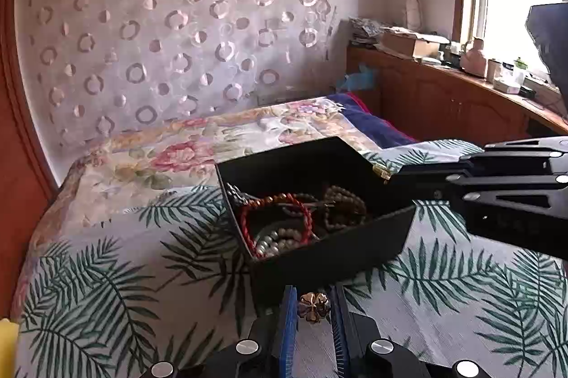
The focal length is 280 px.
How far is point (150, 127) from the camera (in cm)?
166.1
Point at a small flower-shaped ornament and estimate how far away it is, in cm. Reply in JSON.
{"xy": [313, 304], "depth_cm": 12.3}
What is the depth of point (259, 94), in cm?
189.8
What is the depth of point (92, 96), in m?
1.292
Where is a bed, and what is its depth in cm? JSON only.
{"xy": [450, 301], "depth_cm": 20.0}
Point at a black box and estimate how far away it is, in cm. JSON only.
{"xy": [338, 254], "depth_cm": 19.0}
